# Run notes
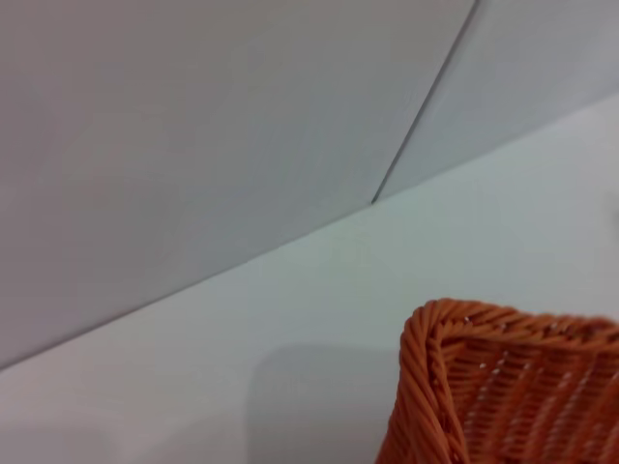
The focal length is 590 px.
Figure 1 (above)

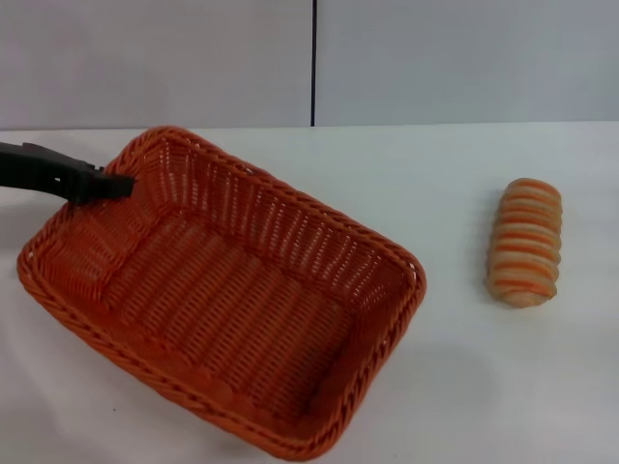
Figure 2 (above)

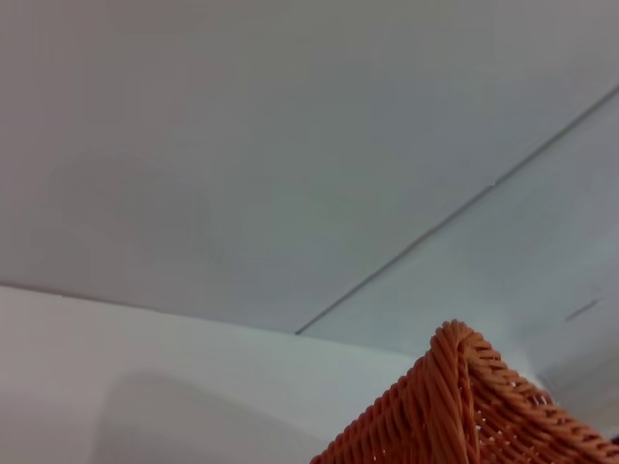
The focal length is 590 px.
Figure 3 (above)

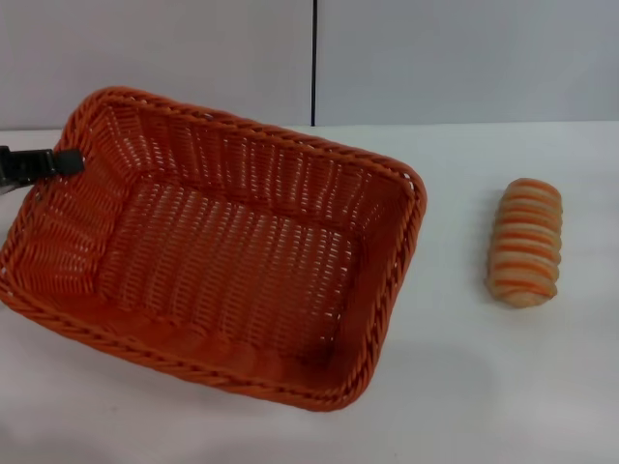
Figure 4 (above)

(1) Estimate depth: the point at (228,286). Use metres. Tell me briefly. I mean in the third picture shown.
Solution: Estimated at 0.382 m.
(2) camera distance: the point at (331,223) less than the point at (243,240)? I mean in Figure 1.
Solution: No.
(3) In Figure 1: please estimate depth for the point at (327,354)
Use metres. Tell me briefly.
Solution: 0.322 m or so.
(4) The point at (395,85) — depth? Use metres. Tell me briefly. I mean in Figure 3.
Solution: 0.304 m or so.
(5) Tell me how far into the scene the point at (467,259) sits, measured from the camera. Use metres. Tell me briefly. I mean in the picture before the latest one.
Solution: Looks like 0.502 m.
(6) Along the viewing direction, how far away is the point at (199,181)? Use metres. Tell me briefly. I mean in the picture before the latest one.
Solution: Roughly 0.299 m.
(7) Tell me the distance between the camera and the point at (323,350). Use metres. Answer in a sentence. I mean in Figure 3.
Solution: It's roughly 0.497 m from the lens.
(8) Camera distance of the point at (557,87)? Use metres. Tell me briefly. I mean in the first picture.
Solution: Depth: 0.485 m.
